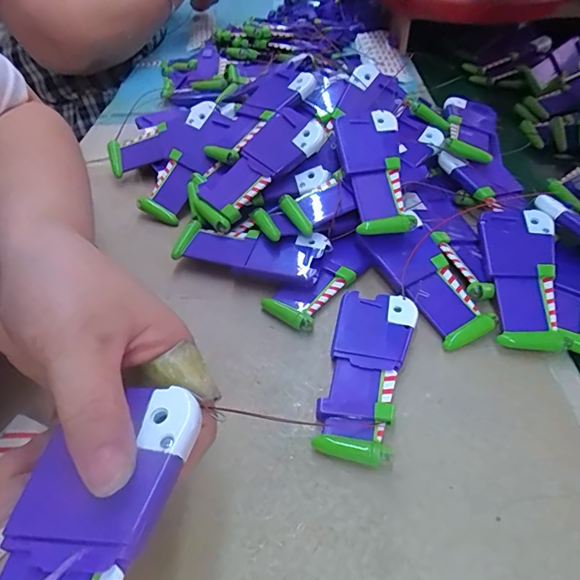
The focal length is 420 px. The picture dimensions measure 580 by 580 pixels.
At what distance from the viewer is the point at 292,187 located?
355 mm

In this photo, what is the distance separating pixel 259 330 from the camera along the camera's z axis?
305 mm

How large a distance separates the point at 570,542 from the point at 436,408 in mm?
87

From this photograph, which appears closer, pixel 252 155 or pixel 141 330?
pixel 141 330

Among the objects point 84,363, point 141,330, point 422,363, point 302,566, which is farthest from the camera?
point 422,363

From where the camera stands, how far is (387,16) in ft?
2.396

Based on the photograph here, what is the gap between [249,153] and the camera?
363 millimetres

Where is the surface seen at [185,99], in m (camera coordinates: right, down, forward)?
(-0.133, -0.240, 0.533)

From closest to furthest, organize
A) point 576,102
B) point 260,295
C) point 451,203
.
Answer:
1. point 260,295
2. point 451,203
3. point 576,102

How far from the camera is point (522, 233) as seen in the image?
32.3 centimetres

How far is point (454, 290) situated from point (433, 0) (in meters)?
0.495

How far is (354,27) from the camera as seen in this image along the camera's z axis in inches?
28.72

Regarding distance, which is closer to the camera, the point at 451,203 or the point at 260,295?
the point at 260,295

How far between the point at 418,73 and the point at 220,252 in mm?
482

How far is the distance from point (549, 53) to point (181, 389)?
2.236 ft

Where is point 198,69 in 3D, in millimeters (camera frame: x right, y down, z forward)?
(-120, -291, 557)

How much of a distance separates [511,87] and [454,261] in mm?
421

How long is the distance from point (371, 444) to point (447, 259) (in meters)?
0.161

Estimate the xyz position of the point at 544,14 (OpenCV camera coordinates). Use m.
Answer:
(0.371, -0.402, 0.617)

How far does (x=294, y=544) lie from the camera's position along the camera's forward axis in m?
0.209

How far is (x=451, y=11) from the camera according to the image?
0.588 meters

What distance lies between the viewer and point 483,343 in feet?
0.938
